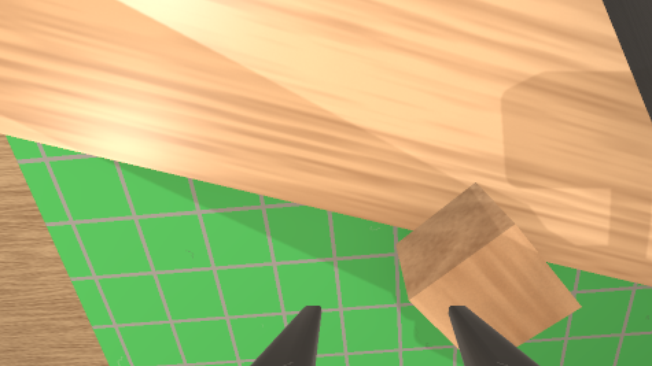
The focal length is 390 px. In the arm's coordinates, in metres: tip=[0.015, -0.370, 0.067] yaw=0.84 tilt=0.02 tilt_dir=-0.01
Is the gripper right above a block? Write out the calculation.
Block: at (481, 270)
Going straight down, the gripper lands at: (374, 234)
Error right in the image ≈ 0.035 m
Error up in the image ≈ 0.009 m, after correcting for the viewing angle (in raw pixels, the point is below the landing spot)
Image right, in the arm's axes = (cos(yaw), sin(yaw)) = (cos(0.84), sin(0.84)) = (0.667, 0.745)
Image up, in the arm's axes = (-sin(yaw), cos(yaw)) = (-0.745, 0.667)
Move = error right * image right + error up * image up = 0.035 * (0.667, 0.745) + 0.009 * (-0.745, 0.667) = (0.017, 0.032) m
Target = tip + move = (0.015, -0.370) + (0.017, 0.032) = (0.032, -0.338) m
Length of the move = sqrt(0.017^2 + 0.032^2) = 0.036 m
Lined up (within 0.02 m)? 0.036 >= 0.02, so no
